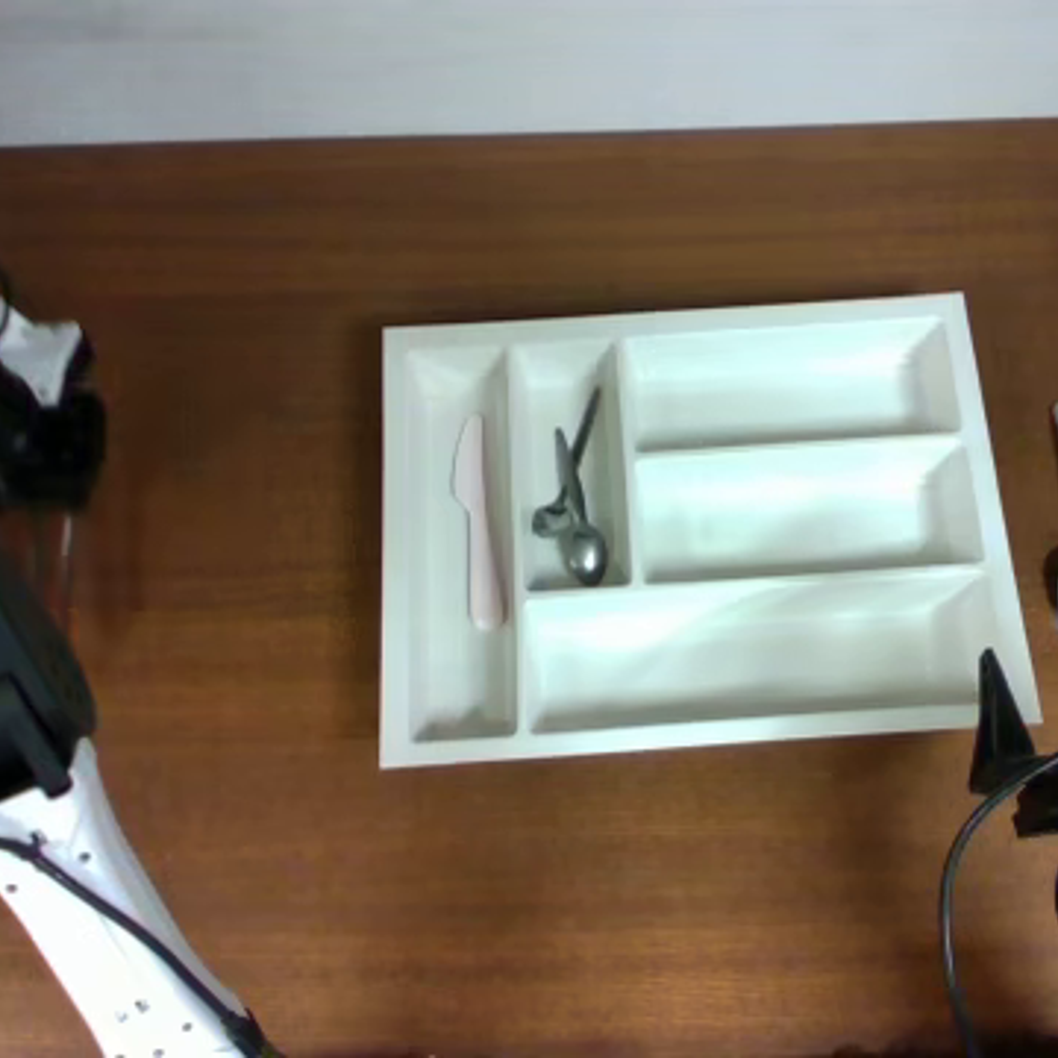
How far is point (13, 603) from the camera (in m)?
0.57
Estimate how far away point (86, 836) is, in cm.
60.8
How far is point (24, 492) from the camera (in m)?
0.84
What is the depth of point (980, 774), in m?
0.75
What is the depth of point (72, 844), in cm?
60.4
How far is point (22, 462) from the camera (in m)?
0.82
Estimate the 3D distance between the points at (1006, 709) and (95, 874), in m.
0.47
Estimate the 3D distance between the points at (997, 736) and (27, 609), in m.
0.48
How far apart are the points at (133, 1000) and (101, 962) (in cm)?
2.7
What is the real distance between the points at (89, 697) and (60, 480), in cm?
26.9
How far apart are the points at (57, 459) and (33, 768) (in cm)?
31.8
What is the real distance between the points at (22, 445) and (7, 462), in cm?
1.6
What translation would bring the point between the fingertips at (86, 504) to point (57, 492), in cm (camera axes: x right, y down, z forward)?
1.5, -0.6, -8.3
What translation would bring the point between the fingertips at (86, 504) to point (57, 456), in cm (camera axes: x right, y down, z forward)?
2.1, -2.8, -9.6
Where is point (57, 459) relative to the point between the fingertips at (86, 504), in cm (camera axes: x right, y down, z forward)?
2.2, -2.6, -9.7
